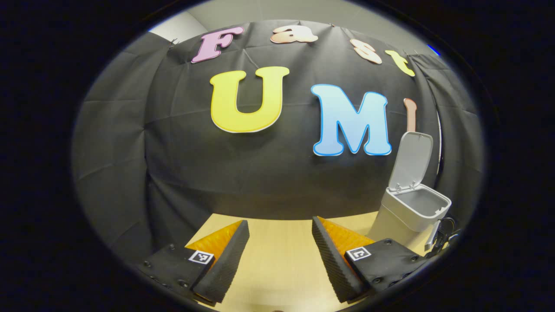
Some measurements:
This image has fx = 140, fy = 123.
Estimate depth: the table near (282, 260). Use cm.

About 36.6 centimeters from the camera.

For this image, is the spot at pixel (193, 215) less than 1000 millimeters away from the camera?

yes

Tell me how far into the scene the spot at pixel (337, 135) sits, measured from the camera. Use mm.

The depth is 507 millimeters.

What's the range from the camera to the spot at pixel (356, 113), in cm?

It's about 48.8 centimeters away.

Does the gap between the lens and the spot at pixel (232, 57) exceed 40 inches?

no

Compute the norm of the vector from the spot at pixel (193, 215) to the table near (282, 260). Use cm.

My estimate is 52.9 centimeters.

